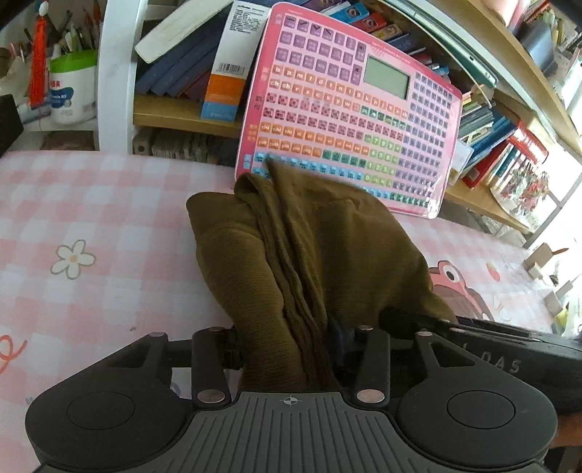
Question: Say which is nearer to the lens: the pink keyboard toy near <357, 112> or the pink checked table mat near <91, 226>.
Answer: The pink checked table mat.

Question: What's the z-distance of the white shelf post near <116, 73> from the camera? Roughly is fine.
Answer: Roughly 7 inches.

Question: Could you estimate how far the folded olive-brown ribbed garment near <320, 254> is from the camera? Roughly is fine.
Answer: Roughly 7 inches.

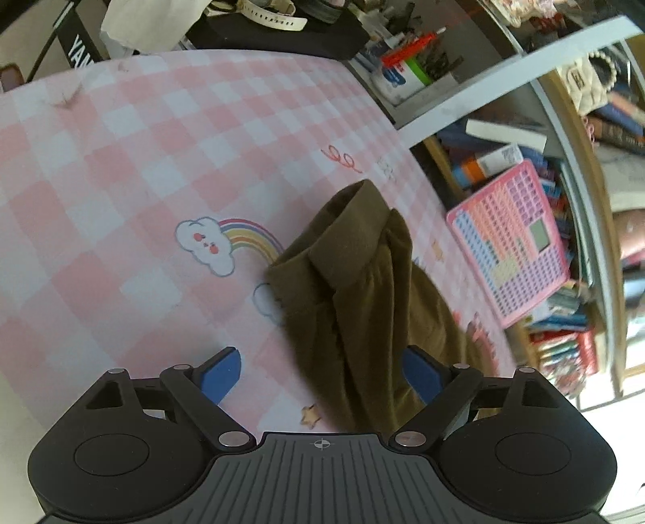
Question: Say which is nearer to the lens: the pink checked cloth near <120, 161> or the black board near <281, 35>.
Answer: The pink checked cloth.

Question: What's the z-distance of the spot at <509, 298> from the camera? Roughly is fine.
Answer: Roughly 22 inches.

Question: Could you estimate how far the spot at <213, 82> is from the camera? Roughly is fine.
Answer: Roughly 8 inches.

